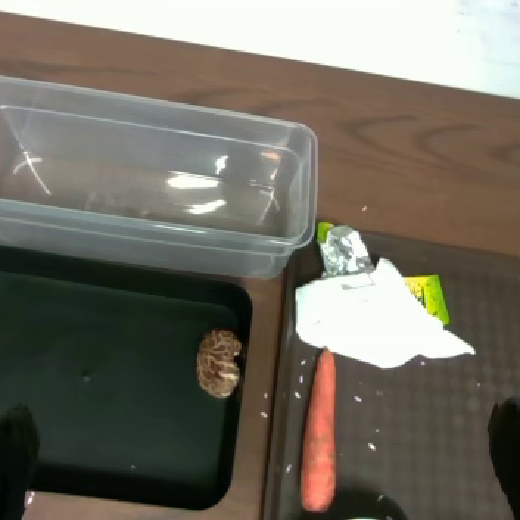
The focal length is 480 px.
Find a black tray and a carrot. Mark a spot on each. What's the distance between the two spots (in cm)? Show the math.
Black tray: pixel (64, 335), depth ≈ 42.9 cm
Carrot: pixel (318, 430), depth ≈ 40.1 cm
Offset across the image ≈ 23.8 cm
Depth offset = 42.9 - 40.1 = 2.8 cm
Straight-line distance = √(offset across the image² + depth offset²) = √(23.8² + 2.8²) = 24.0 cm
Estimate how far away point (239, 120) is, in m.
0.456
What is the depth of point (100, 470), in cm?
38.5
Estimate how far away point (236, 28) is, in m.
0.595
